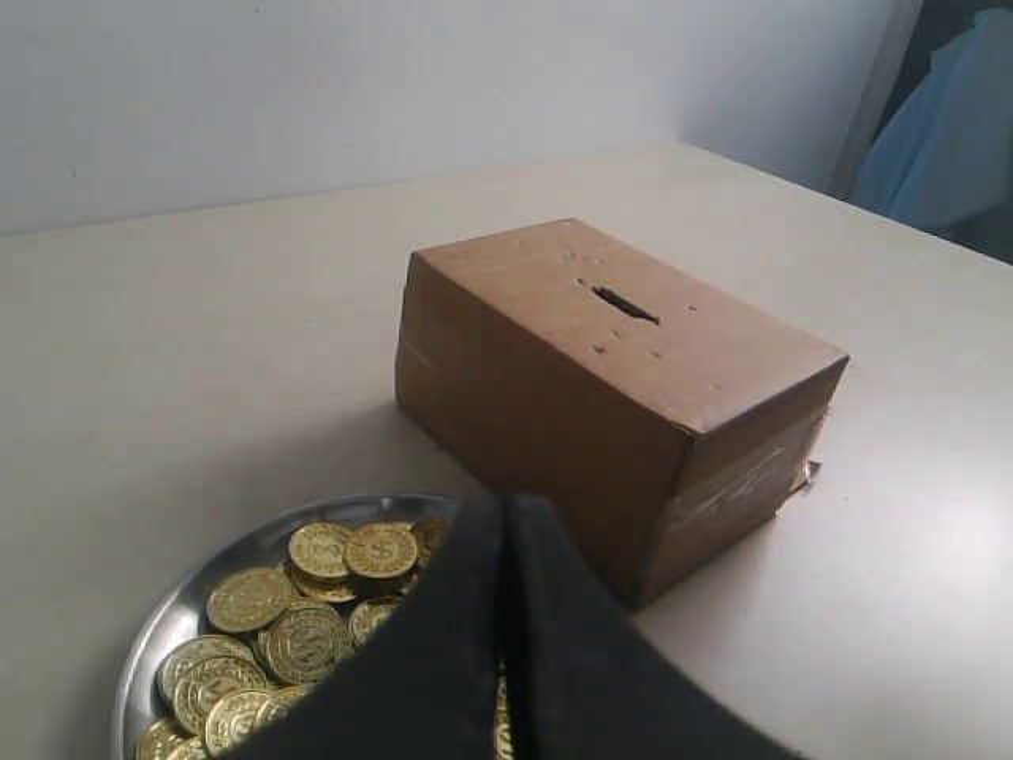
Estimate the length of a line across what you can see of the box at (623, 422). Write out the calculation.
True size: about 22.8 cm
Edges: (403, 314), (782, 501)
Size in the image = sqrt((782 - 403)^2 + (501 - 314)^2) = 423 px
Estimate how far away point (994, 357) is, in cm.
63.2
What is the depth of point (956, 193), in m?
1.513
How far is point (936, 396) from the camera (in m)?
0.567
